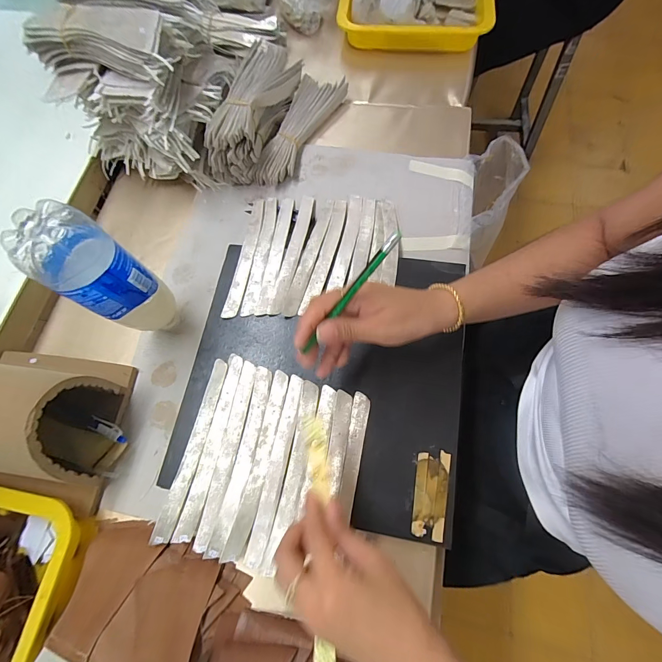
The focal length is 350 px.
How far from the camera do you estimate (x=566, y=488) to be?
0.218 m

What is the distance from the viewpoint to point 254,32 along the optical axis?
578 millimetres

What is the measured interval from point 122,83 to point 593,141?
5.547 feet

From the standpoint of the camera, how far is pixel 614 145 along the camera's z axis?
136.2 centimetres

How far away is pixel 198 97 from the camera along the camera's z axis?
446mm

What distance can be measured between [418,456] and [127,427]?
33.4 centimetres

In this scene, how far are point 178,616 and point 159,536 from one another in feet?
0.234

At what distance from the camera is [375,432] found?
0.370 metres

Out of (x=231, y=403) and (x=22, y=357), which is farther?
(x=22, y=357)

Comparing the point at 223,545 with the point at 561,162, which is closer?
the point at 223,545

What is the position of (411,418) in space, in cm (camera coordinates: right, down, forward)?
(8.6, 9.4, 37.4)

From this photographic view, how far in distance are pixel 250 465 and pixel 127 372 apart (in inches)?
7.82

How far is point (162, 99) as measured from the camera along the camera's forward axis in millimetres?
408

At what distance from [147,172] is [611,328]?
57.3 cm

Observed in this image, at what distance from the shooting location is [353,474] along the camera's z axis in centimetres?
35.4

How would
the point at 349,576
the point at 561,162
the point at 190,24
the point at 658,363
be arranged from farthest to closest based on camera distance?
the point at 561,162, the point at 190,24, the point at 349,576, the point at 658,363

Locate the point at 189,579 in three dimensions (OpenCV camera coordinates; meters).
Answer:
(-0.139, 0.244, 0.342)

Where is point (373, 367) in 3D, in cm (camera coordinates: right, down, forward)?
(4.8, 4.1, 39.0)

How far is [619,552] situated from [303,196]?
1.585ft

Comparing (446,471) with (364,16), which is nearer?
(446,471)

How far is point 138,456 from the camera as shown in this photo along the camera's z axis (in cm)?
39.9

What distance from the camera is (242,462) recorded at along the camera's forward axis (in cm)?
36.6

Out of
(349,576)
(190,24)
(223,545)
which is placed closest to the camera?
(349,576)
